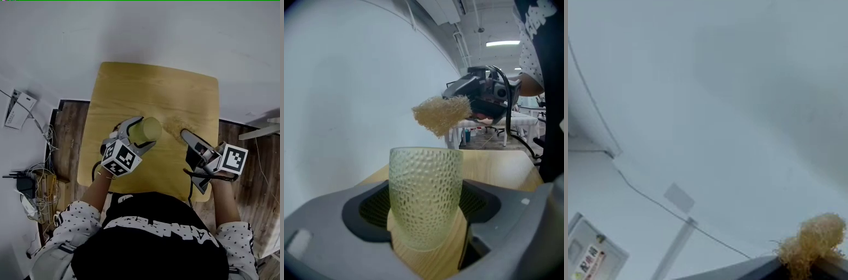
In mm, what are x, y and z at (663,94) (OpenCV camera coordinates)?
(-139, -138, 644)

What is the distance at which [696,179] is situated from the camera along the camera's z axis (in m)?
0.907

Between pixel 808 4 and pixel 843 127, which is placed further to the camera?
pixel 843 127

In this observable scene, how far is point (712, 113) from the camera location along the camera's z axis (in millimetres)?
562

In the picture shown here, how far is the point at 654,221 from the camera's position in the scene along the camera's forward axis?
3.744 feet

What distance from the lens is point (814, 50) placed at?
0.954 feet

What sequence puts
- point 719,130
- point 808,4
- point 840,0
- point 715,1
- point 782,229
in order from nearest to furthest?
point 840,0
point 808,4
point 715,1
point 719,130
point 782,229

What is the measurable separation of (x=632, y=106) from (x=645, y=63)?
10.08 inches

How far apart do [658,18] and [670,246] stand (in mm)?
1023

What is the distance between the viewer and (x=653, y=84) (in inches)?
25.24

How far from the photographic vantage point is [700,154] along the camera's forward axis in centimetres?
74.2

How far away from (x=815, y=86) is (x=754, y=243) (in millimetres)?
961

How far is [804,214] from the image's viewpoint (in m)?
0.610

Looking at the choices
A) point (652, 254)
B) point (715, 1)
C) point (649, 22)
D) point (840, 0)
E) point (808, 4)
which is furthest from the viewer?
point (652, 254)

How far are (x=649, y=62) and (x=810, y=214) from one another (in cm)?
71.5

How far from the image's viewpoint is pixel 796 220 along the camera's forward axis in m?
0.678

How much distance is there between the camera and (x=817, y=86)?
1.070 feet

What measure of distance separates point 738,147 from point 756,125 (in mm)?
120

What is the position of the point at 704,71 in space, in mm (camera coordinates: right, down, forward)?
(-14, -162, 480)

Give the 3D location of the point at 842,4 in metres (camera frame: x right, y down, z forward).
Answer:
(0.174, -0.216, 0.216)

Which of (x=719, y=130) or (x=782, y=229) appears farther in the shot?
(x=782, y=229)

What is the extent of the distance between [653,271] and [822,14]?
124.1 centimetres

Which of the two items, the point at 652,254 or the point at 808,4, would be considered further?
the point at 652,254
